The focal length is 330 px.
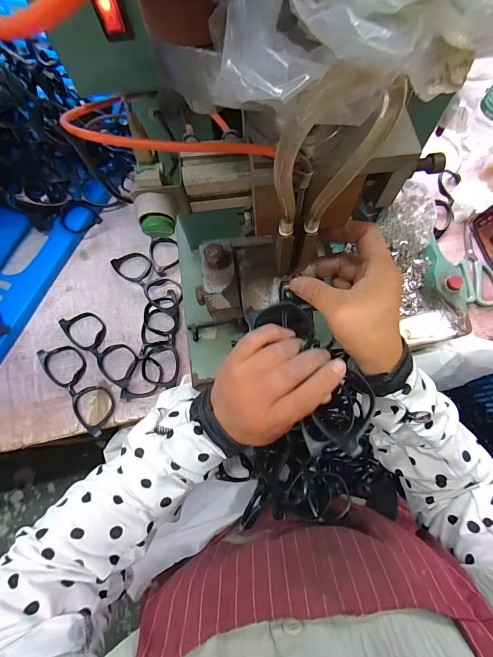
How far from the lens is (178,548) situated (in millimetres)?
423

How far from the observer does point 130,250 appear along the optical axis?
519mm

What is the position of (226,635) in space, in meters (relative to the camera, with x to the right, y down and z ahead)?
(-0.010, 0.190, 0.214)

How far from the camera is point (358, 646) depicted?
204mm

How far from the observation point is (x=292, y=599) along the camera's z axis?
8.83 inches

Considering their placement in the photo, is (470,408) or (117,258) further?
(470,408)

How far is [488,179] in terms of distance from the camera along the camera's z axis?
1.706ft

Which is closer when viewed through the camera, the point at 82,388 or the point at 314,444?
the point at 314,444

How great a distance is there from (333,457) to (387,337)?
0.679 ft

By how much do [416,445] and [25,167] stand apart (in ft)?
1.981

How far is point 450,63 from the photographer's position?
9.2 cm

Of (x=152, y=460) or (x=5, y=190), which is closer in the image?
(x=152, y=460)

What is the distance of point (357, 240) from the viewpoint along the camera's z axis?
9.33 inches

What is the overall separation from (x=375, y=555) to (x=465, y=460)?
114 millimetres

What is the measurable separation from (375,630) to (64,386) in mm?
426

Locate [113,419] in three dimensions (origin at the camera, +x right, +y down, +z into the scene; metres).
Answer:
(-0.168, 0.116, 0.449)

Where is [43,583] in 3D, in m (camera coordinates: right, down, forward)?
(-0.142, 0.181, 0.258)

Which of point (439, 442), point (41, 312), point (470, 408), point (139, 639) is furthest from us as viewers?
point (470, 408)

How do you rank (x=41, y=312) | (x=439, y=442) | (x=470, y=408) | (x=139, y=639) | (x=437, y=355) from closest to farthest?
(x=139, y=639) → (x=439, y=442) → (x=437, y=355) → (x=41, y=312) → (x=470, y=408)

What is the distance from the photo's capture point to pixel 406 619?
0.204m

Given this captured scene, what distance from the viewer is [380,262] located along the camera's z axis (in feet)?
0.752

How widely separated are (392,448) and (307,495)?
0.129 m

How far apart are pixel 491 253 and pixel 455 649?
502 millimetres
